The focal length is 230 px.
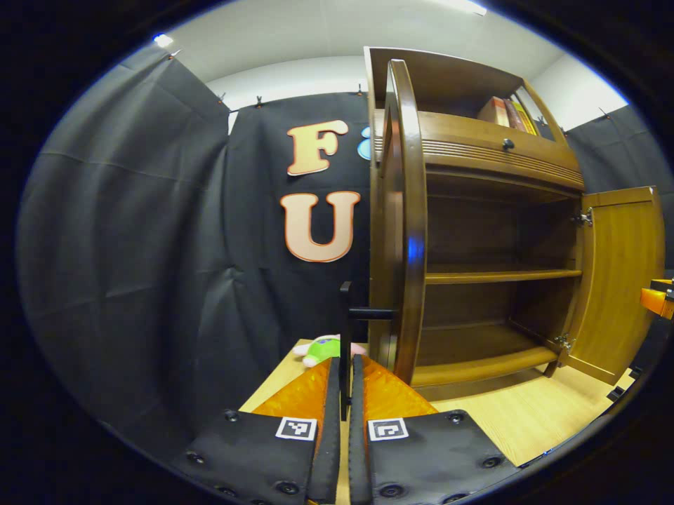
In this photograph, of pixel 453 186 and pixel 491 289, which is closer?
pixel 453 186

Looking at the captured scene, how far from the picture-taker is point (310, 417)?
0.067 meters

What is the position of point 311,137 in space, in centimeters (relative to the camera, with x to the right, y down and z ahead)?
(-12.3, -59.8, 90.5)

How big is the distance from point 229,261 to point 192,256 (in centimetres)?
18.7

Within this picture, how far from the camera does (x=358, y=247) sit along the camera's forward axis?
91.9 cm

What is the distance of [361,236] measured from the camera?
91.2 centimetres

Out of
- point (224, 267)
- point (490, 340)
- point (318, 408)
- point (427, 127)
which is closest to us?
point (318, 408)

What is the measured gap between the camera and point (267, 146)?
3.061 ft

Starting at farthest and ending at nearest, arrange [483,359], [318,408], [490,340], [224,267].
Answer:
[224,267]
[490,340]
[483,359]
[318,408]

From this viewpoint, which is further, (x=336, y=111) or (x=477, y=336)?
(x=336, y=111)

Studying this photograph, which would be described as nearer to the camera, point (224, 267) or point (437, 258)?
point (437, 258)

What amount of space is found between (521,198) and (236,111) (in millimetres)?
1393

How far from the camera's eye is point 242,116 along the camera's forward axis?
915mm

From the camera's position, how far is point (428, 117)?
348 millimetres

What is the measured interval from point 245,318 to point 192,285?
308mm

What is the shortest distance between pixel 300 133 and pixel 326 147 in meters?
0.169

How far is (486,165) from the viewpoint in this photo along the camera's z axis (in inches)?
12.91

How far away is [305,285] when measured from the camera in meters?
0.957

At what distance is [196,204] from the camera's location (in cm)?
70.5

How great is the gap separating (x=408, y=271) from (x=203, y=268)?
2.603ft

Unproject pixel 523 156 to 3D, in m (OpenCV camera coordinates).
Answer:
(0.395, -0.238, 0.313)

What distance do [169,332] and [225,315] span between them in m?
0.260

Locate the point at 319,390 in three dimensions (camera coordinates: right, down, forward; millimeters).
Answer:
(-9, 76, 91)
